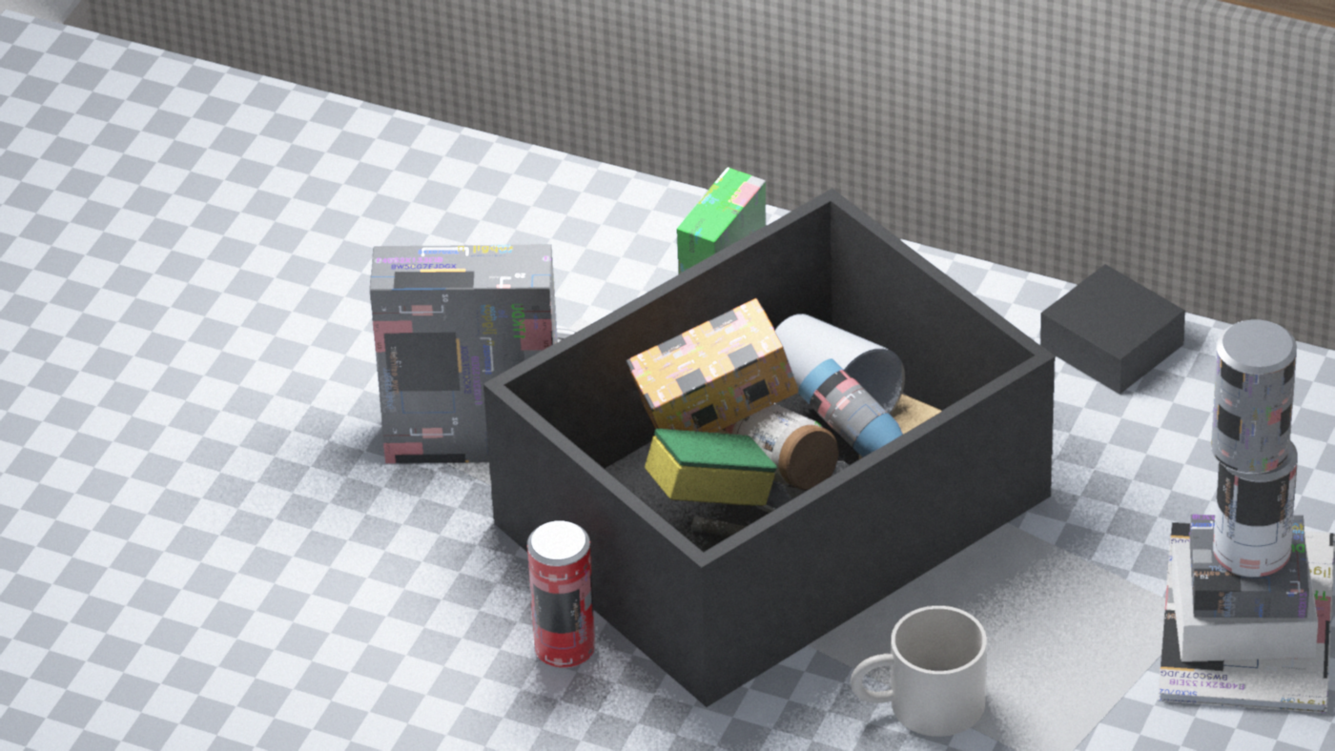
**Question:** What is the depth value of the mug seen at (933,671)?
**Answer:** ~13.9 feet.

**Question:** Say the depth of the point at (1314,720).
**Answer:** ~14.1 feet.

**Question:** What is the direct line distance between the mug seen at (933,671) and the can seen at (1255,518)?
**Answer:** ~1.0 feet.

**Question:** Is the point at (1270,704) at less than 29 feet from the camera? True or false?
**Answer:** True.

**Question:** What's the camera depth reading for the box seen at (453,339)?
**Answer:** ~14.6 feet.

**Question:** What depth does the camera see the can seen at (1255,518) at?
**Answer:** ~13.9 feet.

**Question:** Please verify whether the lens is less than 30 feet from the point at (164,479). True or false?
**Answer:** True.

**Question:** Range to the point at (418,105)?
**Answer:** ~16.9 feet.

